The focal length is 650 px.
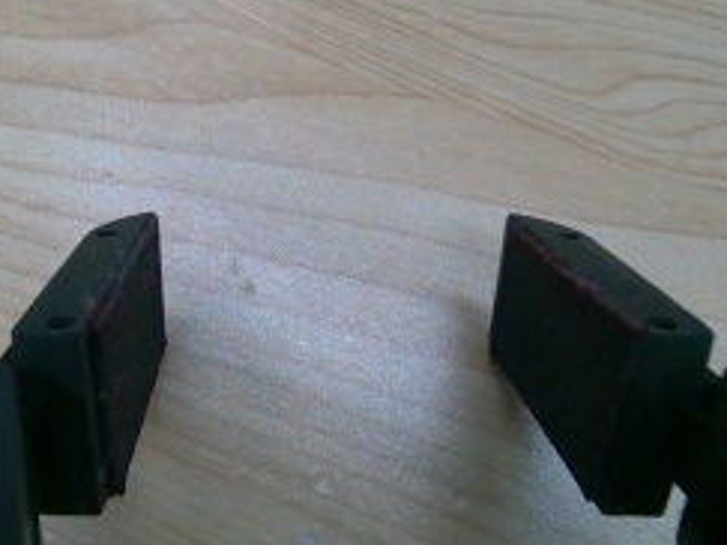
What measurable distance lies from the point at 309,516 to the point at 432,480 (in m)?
0.019

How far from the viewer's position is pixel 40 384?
0.062 metres

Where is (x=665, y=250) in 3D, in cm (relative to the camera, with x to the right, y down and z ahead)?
(5.4, -0.4, 12.6)

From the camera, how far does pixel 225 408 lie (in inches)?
4.01

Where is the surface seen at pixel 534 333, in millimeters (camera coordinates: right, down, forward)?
(22, 8, 88)

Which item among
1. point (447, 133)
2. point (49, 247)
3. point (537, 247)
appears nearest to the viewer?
point (537, 247)

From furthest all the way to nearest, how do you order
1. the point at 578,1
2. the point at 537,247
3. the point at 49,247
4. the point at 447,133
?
the point at 578,1
the point at 447,133
the point at 49,247
the point at 537,247

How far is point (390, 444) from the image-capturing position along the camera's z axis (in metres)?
0.103

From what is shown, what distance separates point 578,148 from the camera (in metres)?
0.134

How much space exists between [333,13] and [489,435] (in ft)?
0.313

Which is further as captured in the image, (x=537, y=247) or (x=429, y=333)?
(x=429, y=333)

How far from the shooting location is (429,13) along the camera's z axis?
0.147 m

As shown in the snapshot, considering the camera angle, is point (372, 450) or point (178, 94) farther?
point (178, 94)

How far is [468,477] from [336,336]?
0.097 ft

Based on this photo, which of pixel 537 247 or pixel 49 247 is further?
pixel 49 247

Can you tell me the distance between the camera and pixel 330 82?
13.5 centimetres

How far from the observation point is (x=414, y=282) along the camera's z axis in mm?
116

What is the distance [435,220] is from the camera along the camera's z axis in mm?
123

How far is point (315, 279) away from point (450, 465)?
0.037 m

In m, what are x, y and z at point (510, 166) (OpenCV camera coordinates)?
(0.028, -0.021, 0.130)

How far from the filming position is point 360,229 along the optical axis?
12.0 cm

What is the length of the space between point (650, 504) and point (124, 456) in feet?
0.194

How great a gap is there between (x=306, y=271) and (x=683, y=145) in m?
0.081
